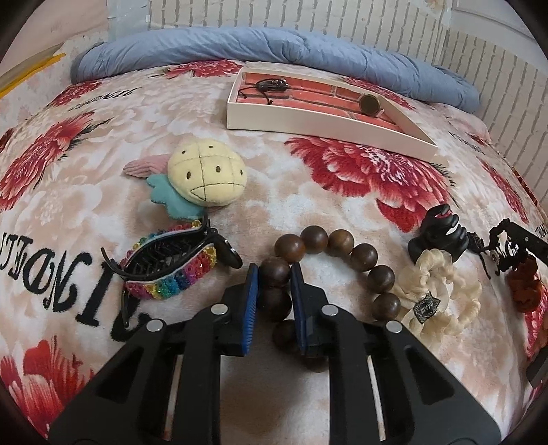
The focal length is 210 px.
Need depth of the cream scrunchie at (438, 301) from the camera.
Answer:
From the viewpoint of this photo, the cream scrunchie at (438, 301) is 0.103 metres away.
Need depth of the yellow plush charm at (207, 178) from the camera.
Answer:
From the viewpoint of this photo, the yellow plush charm at (207, 178) is 0.131 metres away.
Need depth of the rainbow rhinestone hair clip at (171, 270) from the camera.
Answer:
From the viewpoint of this photo, the rainbow rhinestone hair clip at (171, 270) is 0.101 metres away.
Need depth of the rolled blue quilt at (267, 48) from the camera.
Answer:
From the viewpoint of this photo, the rolled blue quilt at (267, 48) is 0.568 metres away.
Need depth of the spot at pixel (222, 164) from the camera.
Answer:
From the viewpoint of this photo, the spot at pixel (222, 164) is 0.138 metres away.
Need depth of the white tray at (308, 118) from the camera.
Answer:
From the viewpoint of this photo, the white tray at (308, 118) is 0.228 metres away.
